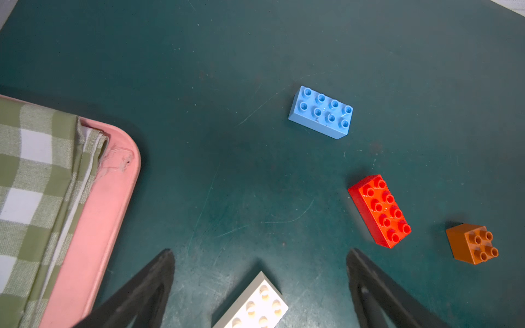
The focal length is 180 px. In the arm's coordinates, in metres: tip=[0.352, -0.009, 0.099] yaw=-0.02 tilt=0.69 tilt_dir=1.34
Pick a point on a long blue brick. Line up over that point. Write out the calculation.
Long blue brick: pixel (318, 112)
Where the gripper would land: (245, 234)
Offset right in the image ~ 0.074 m
Offset up in the image ~ 0.115 m
Image right, in the arm's axes = (cos(yaw), sin(yaw)) = (cos(-0.02), sin(-0.02)) = (1.000, -0.020)
Image up, in the arm's axes = (-sin(yaw), cos(yaw)) = (0.020, 1.000)
Move = offset right * image right + offset up * image up = 0.074 * (1.000, -0.020) + 0.115 * (0.020, 1.000) = (0.076, 0.114) m
Goal = tip + move = (0.352, -0.009) + (0.076, 0.114) = (0.428, 0.105) m
Length of the move = sqrt(0.076**2 + 0.114**2) = 0.137 m
Lined up to begin with (within 0.02 m)? 0.137 >= 0.02, so no
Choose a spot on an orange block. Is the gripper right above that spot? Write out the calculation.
Orange block: pixel (469, 237)
Where the gripper would land: (245, 234)
Offset right in the image ~ 0.241 m
Offset up in the image ~ -0.008 m
Image right, in the arm's axes = (cos(yaw), sin(yaw)) = (cos(-0.02), sin(-0.02)) = (1.000, -0.020)
Image up, in the arm's axes = (-sin(yaw), cos(yaw)) = (0.020, 1.000)
Move = offset right * image right + offset up * image up = 0.241 * (1.000, -0.020) + (-0.008) * (0.020, 1.000) = (0.241, -0.013) m
Goal = tip + move = (0.352, -0.009) + (0.241, -0.013) = (0.593, -0.022) m
Length of the move = sqrt(0.241**2 + (-0.013)**2) = 0.241 m
Lined up (within 0.02 m)? 0.241 >= 0.02, so no
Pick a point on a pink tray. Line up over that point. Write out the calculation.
Pink tray: pixel (75, 289)
Where the gripper would land: (245, 234)
Offset right in the image ~ -0.130 m
Offset up in the image ~ -0.033 m
Image right, in the arm's axes = (cos(yaw), sin(yaw)) = (cos(-0.02), sin(-0.02)) = (1.000, -0.020)
Image up, in the arm's axes = (-sin(yaw), cos(yaw)) = (0.020, 1.000)
Move = offset right * image right + offset up * image up = -0.130 * (1.000, -0.020) + (-0.033) * (0.020, 1.000) = (-0.131, -0.030) m
Goal = tip + move = (0.352, -0.009) + (-0.131, -0.030) = (0.221, -0.039) m
Length of the move = sqrt((-0.131)**2 + (-0.030)**2) = 0.134 m
Lined up to begin with (within 0.02 m)? 0.134 >= 0.02, so no
